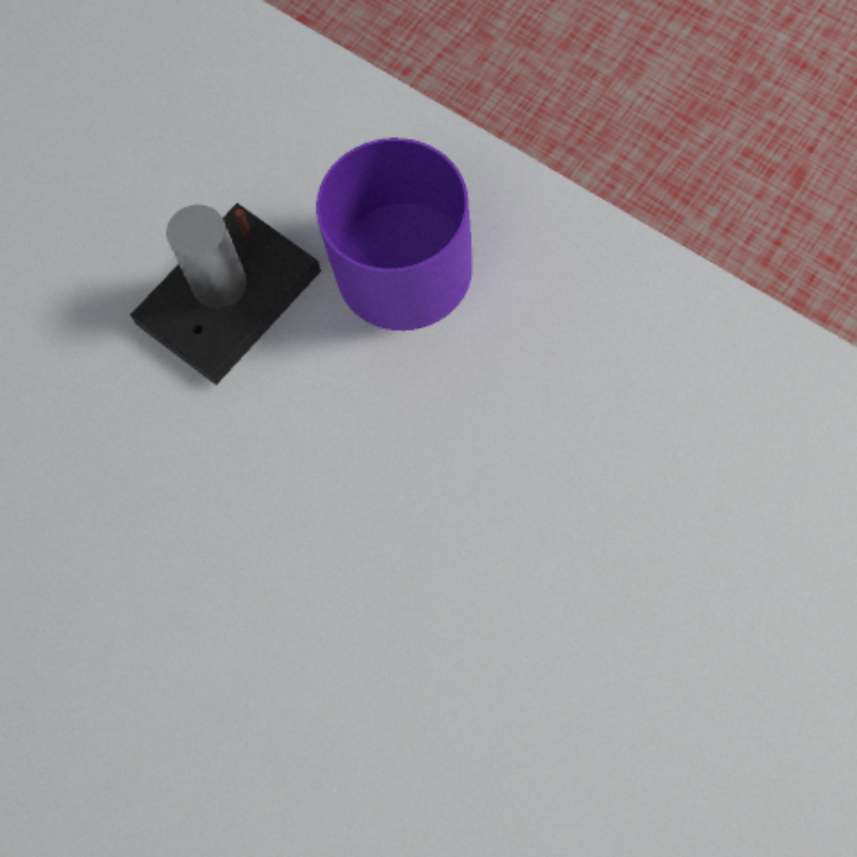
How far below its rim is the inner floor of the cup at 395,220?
6.2 cm
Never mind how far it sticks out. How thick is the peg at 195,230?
2.9 cm
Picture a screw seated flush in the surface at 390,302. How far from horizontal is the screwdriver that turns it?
1°
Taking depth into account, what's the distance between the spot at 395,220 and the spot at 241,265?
8.6 cm
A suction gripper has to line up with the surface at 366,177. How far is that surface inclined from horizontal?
90°
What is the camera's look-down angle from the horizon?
69°
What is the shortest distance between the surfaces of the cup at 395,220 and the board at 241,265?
0.8 cm
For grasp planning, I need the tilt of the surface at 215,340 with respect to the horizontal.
0°
